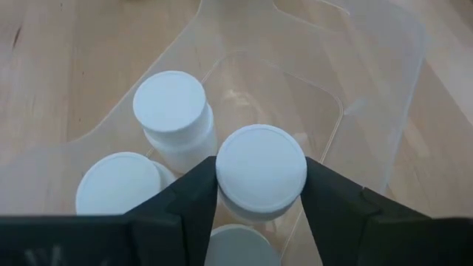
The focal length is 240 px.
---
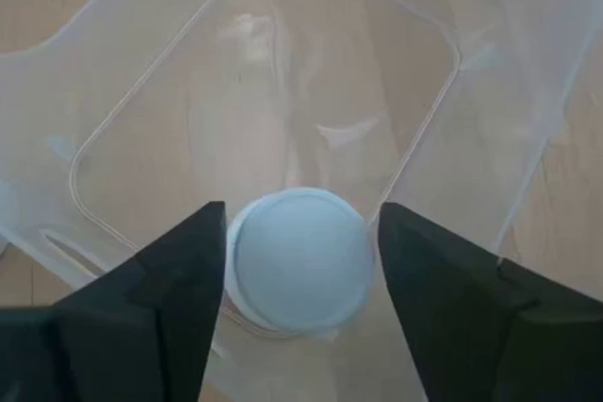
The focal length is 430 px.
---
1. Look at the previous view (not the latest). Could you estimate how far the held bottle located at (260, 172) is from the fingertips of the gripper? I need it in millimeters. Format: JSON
{"answer_mm": 16}
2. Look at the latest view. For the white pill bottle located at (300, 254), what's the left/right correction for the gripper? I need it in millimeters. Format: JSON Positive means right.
{"right_mm": -1}
